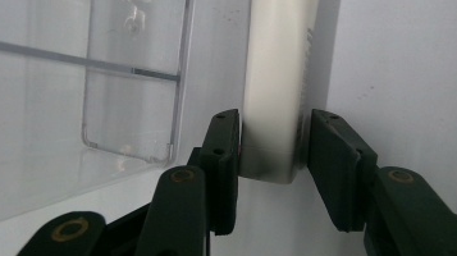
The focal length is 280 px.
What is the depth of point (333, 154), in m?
0.081
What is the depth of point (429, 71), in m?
0.097
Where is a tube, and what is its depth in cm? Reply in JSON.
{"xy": [275, 73], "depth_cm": 8.7}
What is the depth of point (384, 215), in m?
0.063
